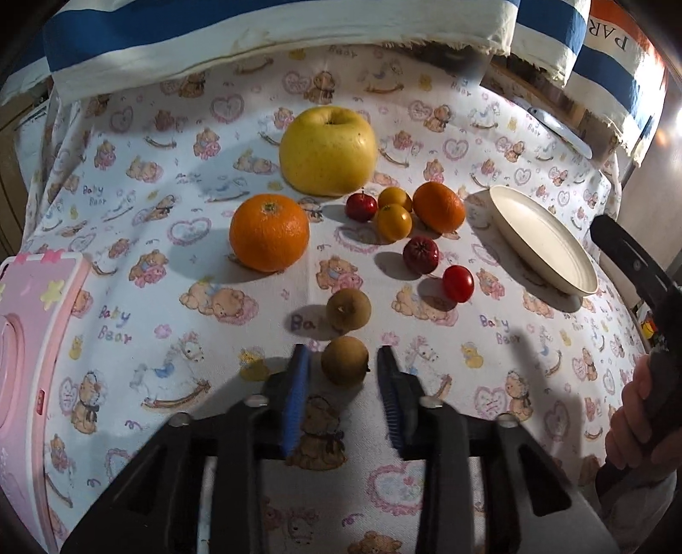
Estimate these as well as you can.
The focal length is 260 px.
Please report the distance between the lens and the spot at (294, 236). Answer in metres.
Around 0.145 metres.
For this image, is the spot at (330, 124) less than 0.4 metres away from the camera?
yes
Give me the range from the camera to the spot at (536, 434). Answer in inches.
Roughly 4.5 inches from the viewpoint.
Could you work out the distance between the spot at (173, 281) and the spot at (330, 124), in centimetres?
The distance is about 17.0 centimetres.
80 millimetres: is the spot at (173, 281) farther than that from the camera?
yes
